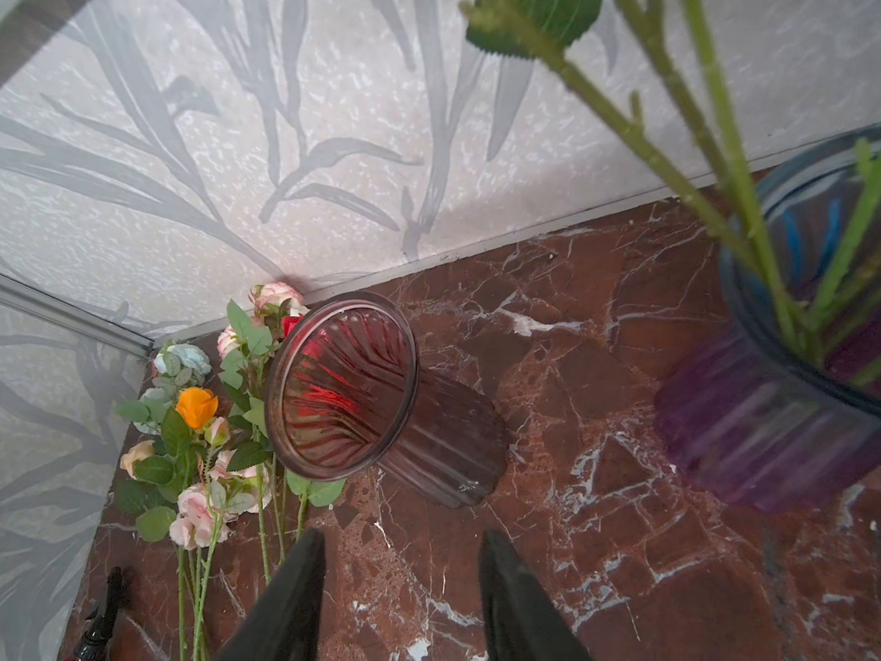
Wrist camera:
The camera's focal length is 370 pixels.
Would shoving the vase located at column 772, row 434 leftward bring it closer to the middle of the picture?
yes
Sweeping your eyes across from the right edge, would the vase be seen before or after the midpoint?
before
